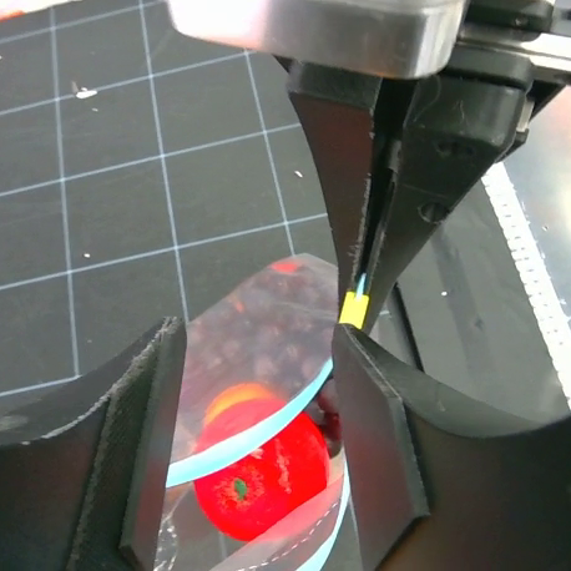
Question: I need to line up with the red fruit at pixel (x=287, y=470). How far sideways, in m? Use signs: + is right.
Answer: 0.014

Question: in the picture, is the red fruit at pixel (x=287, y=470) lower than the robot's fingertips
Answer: yes

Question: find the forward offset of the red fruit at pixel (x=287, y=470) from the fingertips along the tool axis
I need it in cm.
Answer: 1.0

